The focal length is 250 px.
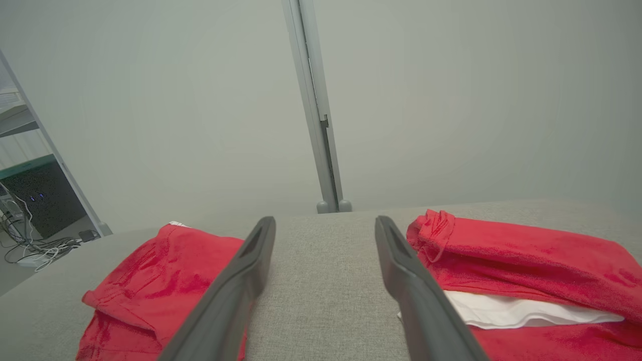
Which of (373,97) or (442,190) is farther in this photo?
(442,190)

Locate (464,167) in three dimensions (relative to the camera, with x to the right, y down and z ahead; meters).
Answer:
(0.393, -0.090, 0.669)

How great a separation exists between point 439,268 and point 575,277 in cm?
10.3

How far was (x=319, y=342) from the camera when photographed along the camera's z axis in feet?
0.721

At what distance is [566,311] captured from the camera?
18.2cm

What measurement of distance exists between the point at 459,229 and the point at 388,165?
1.514ft

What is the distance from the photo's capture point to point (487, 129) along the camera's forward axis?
61.5 centimetres

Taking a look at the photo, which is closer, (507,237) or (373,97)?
(507,237)

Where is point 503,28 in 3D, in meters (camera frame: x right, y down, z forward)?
(0.398, -0.375, 0.517)

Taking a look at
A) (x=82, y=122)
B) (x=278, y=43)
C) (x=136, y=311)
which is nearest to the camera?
(x=136, y=311)

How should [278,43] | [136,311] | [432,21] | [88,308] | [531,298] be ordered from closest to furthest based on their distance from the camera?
[531,298] < [136,311] < [88,308] < [432,21] < [278,43]

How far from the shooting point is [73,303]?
0.338 m

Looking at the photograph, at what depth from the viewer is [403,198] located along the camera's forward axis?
2.449ft

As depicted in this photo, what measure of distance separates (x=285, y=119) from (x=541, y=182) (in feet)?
2.362

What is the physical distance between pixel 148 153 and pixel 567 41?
118.1cm

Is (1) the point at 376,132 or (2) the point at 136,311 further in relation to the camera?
(1) the point at 376,132

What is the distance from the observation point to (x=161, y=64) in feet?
2.261

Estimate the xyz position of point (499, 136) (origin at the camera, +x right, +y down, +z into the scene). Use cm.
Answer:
(45.3, -16.3, 61.6)

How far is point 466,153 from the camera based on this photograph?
2.140 feet

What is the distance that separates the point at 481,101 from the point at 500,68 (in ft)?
0.249

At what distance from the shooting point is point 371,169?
2.373 feet

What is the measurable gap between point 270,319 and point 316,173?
0.553m

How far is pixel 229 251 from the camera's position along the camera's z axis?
0.287 m
